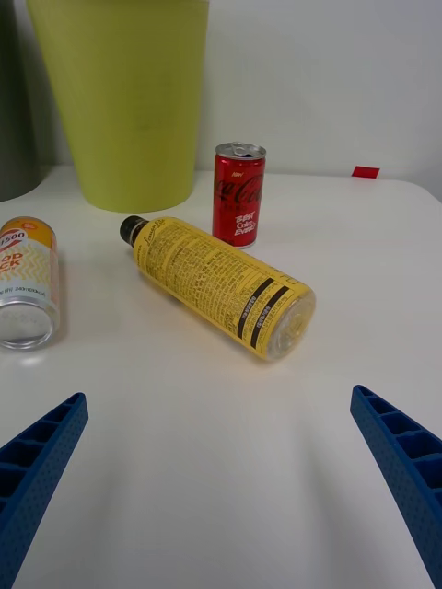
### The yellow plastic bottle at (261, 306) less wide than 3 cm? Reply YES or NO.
NO.

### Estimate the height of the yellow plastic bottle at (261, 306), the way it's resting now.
It's 6.5 cm tall.

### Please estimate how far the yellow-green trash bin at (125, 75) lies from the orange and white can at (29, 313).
It comes to 26.7 cm.

